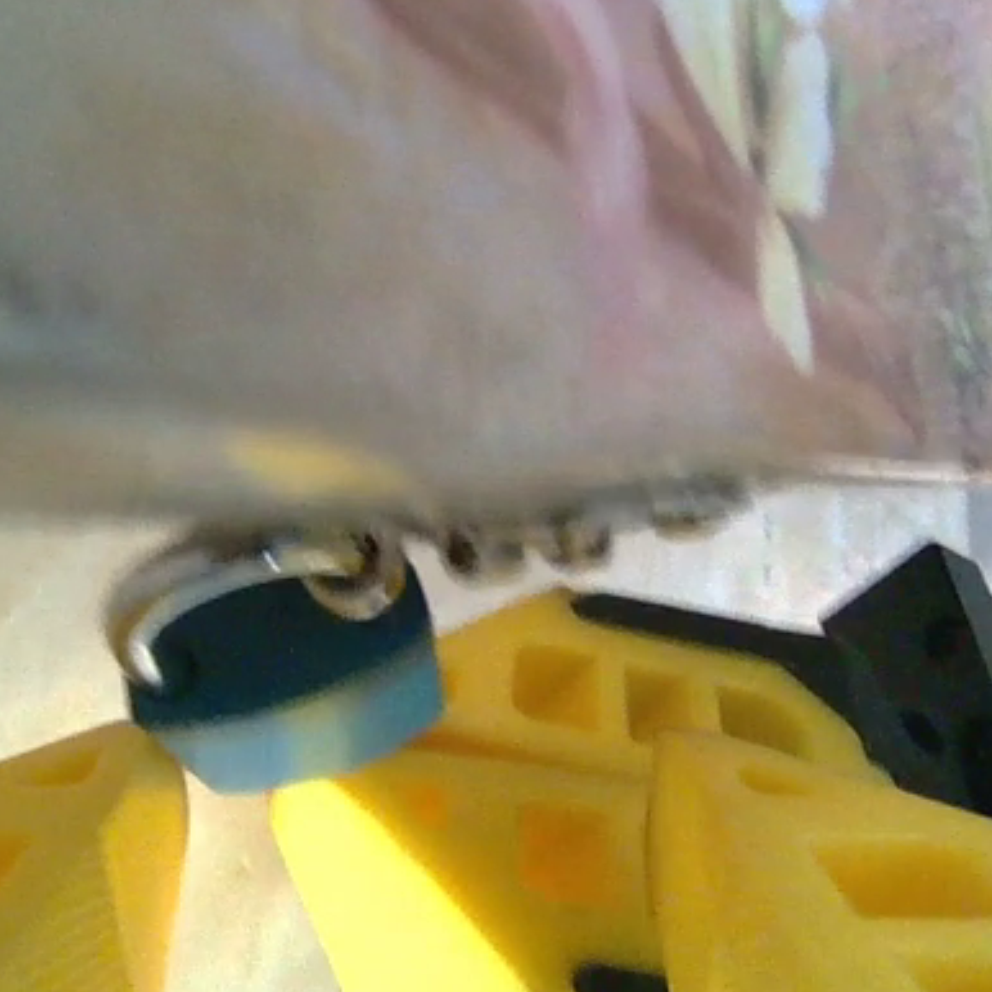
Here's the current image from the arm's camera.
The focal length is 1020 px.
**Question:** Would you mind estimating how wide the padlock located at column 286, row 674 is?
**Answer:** 27 mm

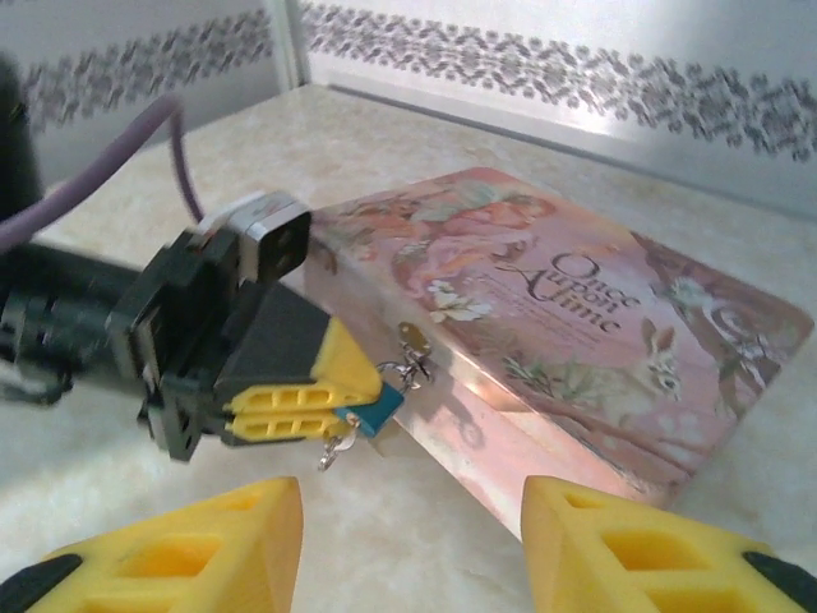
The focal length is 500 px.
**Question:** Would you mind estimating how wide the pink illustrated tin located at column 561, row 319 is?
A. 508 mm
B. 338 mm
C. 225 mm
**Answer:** C

